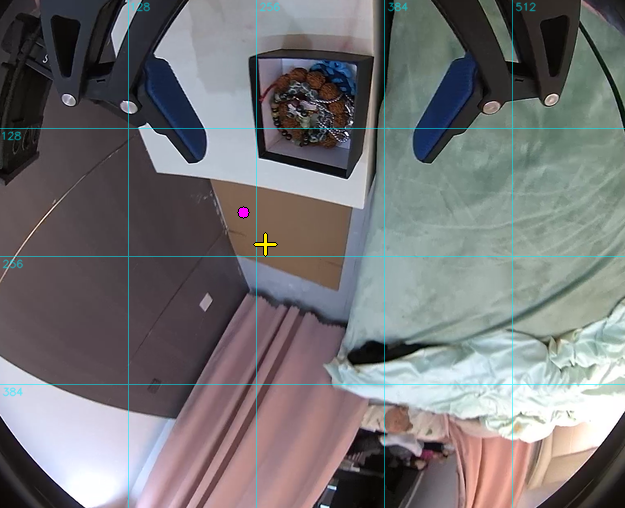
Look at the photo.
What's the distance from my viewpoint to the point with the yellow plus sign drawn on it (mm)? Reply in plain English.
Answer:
1340 mm from the camera.
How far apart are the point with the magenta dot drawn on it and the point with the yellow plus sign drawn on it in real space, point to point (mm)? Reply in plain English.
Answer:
Straight line: 228 mm.
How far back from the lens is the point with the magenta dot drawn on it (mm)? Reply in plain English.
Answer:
I'd estimate 1197 mm.
